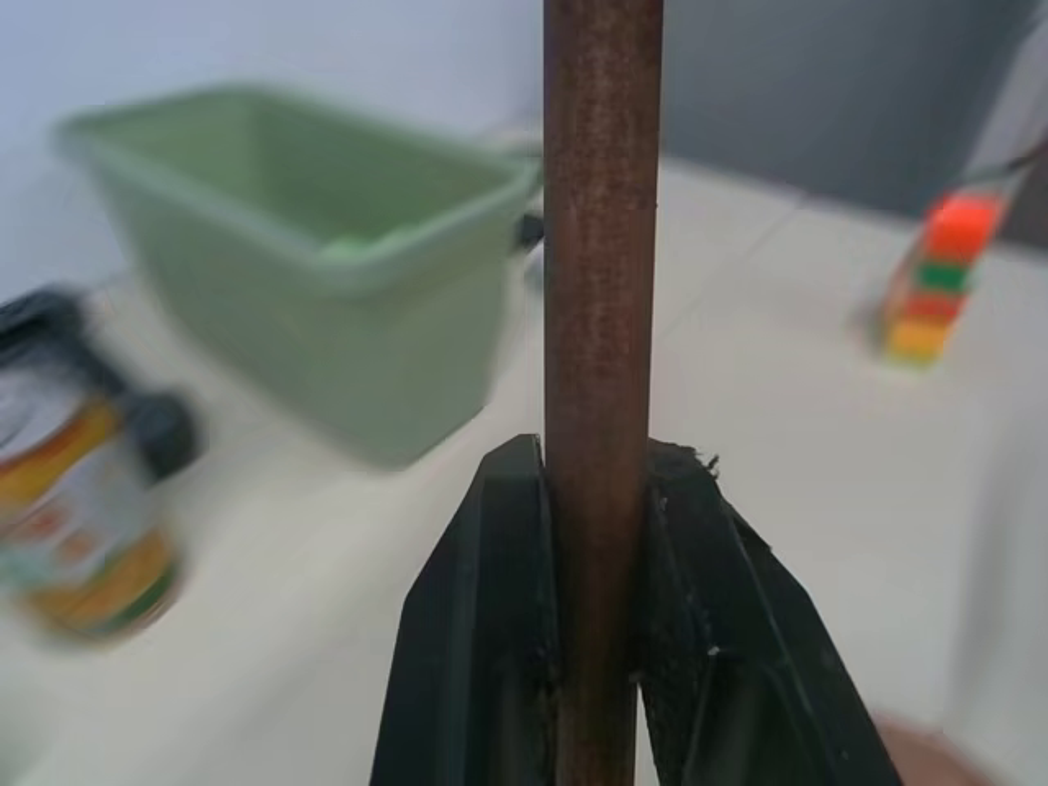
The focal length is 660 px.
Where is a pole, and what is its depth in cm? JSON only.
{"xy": [601, 45], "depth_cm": 6.7}
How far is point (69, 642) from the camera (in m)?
0.270
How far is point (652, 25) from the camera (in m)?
0.068
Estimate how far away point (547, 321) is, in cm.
7.5
